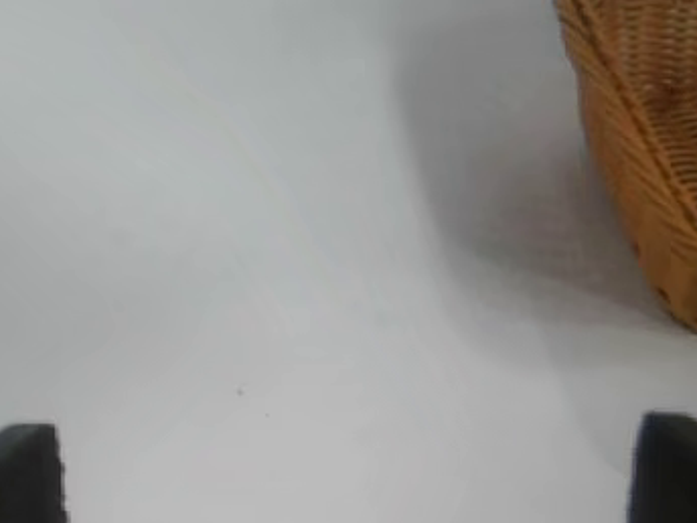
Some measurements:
greater camera distance (the spot at (428,3), the spot at (568,167)): The spot at (428,3)
the spot at (424,359) depth: 43.1 cm
farther object (the spot at (122,418) | the spot at (673,132)): The spot at (673,132)
